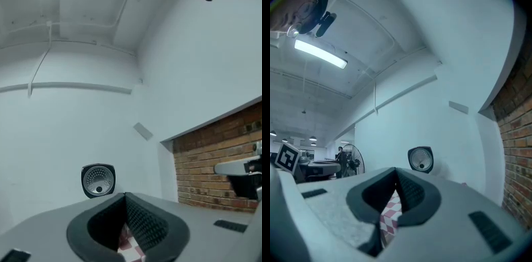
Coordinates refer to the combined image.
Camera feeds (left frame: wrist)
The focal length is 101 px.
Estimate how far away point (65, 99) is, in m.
0.954
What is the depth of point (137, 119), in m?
1.073
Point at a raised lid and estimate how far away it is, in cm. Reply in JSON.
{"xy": [98, 181], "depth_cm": 74.2}
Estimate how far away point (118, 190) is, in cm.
94.0
